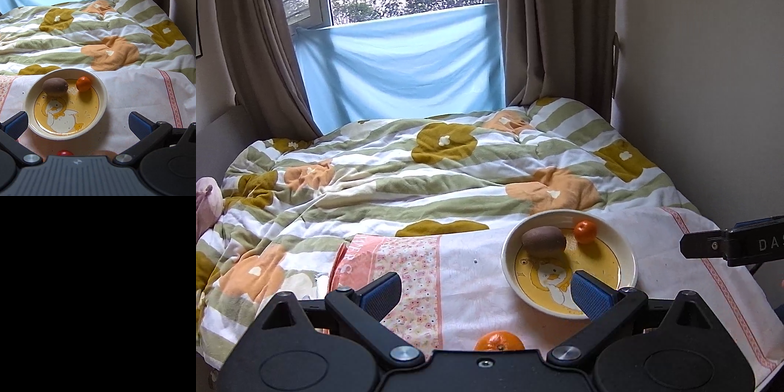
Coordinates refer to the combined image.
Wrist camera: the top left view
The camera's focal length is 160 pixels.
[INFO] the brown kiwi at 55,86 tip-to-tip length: 0.066 m
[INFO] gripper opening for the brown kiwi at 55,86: 0.043 m
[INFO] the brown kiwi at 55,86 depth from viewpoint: 0.375 m
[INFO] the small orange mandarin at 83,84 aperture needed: 0.039 m
